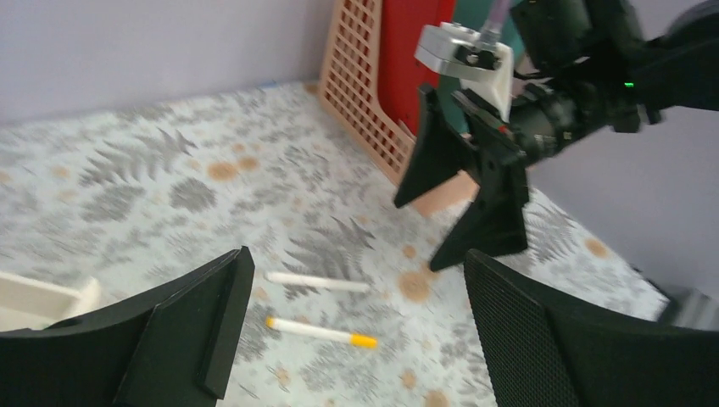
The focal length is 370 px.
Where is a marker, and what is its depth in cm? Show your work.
Pixel: (363, 341)
Opposite edges: (266, 322), (376, 343)
Apparent span = sqrt((376 - 266)^2 + (343 - 322)^2) = 112 px
Real span ≈ 12.3 cm
Depth = focal length * real span / apparent span = 370 * 12.3 / 112 = 40.6 cm
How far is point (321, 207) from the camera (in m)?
0.529
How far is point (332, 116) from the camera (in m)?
0.680
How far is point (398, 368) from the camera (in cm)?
40.1
